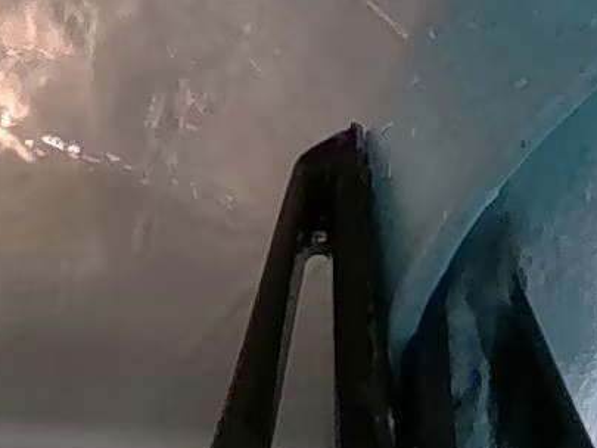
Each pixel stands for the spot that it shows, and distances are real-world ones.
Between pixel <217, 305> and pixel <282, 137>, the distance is 0.07 metres.
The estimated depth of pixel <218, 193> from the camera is 0.35 metres.
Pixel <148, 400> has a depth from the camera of 0.38 metres.
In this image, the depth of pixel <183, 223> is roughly 0.35 metres.
